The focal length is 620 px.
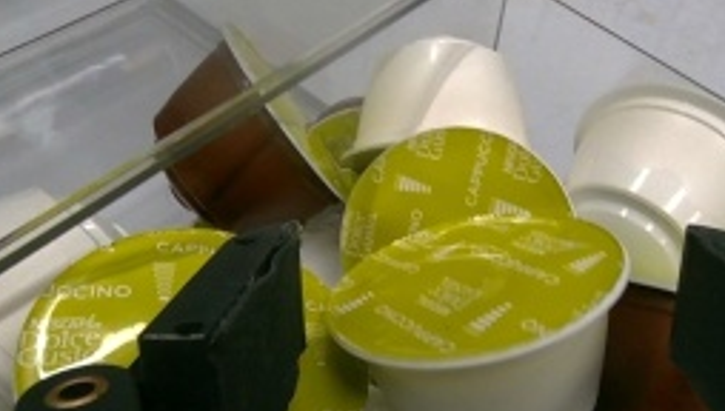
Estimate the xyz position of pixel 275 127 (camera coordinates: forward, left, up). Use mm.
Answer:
(141, 19, 17)

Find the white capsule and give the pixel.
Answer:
(472, 323)

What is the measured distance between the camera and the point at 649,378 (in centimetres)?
10.3

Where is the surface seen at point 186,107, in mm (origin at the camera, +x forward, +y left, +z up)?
(148, 40, 22)

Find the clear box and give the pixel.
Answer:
(295, 24)

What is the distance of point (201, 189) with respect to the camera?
0.487 feet

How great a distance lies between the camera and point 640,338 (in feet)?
0.34

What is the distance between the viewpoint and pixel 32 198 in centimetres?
13.0

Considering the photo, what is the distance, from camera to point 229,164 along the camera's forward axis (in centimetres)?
14.5

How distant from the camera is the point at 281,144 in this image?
142mm

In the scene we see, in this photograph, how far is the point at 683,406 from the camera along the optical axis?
0.10m

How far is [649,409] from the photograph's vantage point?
0.337 feet
